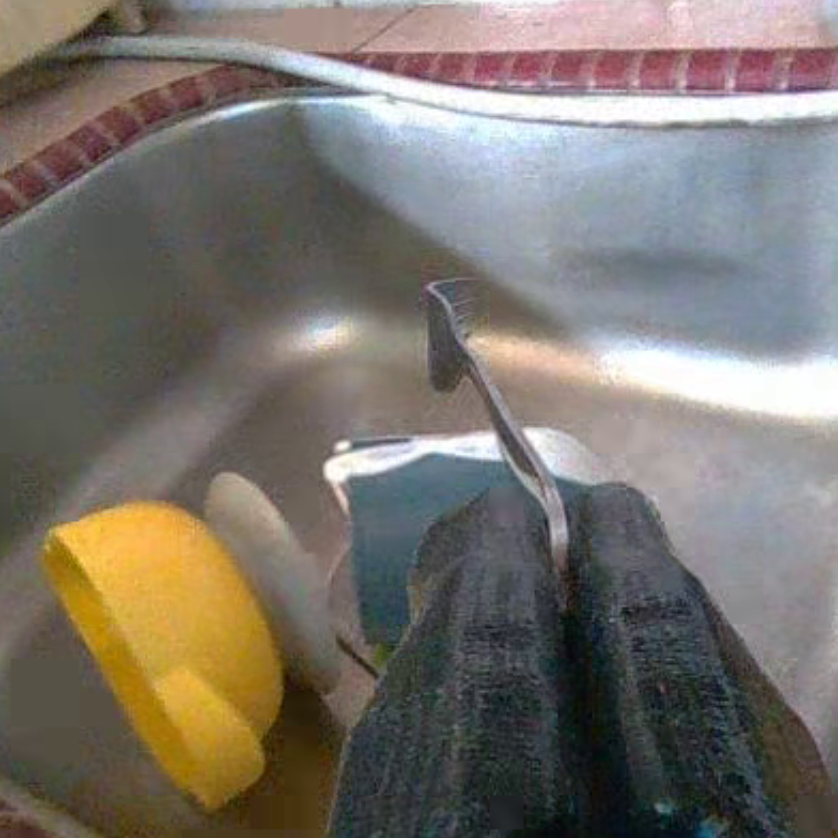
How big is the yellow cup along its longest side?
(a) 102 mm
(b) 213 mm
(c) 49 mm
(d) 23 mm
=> (a) 102 mm
